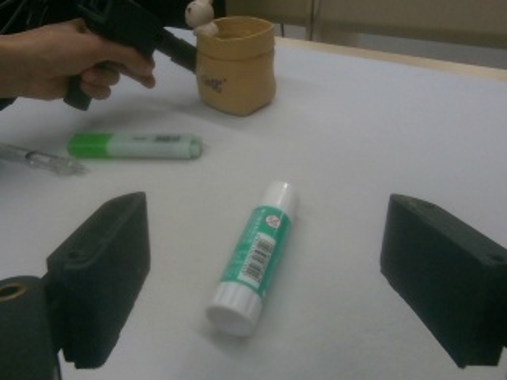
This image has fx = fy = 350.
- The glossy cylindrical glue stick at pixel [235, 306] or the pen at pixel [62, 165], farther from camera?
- the pen
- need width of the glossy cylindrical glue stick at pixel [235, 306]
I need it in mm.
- 23 millimeters
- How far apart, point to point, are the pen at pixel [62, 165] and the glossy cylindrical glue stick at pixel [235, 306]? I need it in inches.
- 8.6 inches
